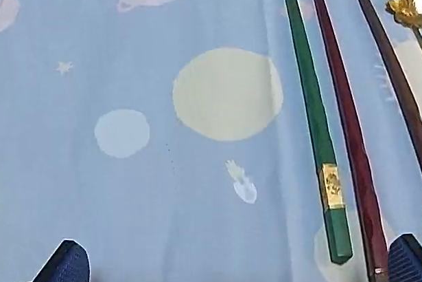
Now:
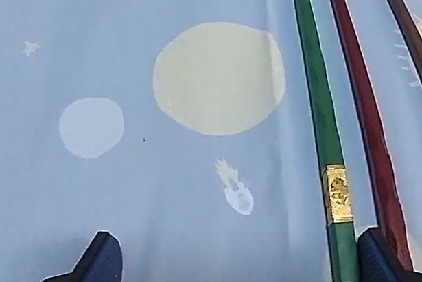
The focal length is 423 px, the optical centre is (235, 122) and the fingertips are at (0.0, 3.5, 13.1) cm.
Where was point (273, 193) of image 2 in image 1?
[273, 186]
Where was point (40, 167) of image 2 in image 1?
[74, 168]
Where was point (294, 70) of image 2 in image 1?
[290, 88]
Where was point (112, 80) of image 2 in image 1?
[135, 96]
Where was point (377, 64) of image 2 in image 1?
[358, 82]
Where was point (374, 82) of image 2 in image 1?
[356, 97]
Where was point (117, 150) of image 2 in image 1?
[144, 152]
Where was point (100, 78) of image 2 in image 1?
[124, 94]
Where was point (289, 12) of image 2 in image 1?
[287, 39]
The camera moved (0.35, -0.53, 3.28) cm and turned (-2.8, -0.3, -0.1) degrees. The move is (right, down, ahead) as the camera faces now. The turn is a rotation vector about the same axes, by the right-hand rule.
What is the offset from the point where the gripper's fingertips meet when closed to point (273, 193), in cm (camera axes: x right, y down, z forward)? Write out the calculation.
In image 1: (273, 186)
Lens distortion: small
With the camera's turn undone = (273, 186) rotated by (2.8, 0.3, 0.1) degrees = (275, 165)
Parallax in y = 165 - 193 = -28 px
Pixels from centre = 165 - 122 = 43 px
Depth = (focal length × move down - pixels from centre × move ahead) / parallax = (423 × (-0.53) - 43 × 3.28) / (-28) = (-224.19 - 141.04) / (-28) = -365.23 / (-28) = 13.0 cm
Right of the camera = (x - centre x) × depth / focal length = (273 - 235) × 13.0 / 423 = 1.2 cm
Down from the camera = (y - centre y) × depth / focal length = (193 - 122) × 13.0 / 423 = 2.2 cm
From the fingertips = (right, down, depth) - fingertips = (1.2, 2.2, 13.0) - (0.0, 3.5, 13.1) = (1.2, -1.3, -0.1) cm
If I closed now, would that point be between the fingertips? maybe
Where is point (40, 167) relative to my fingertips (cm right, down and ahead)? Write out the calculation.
In image 1: (74, 168)
Lens distortion: too large to triangulate
Estimated depth ≈ 13.6 cm
Right of the camera ≈ -6.8 cm
Down from the camera ≈ 1.6 cm
From the fingertips = (right, down, depth) - fingertips = (-6.8, 1.6, 13.6) - (0.0, 3.5, 13.1) = (-6.8, -1.9, 0.5) cm
If I closed now, would that point be between the fingertips? no
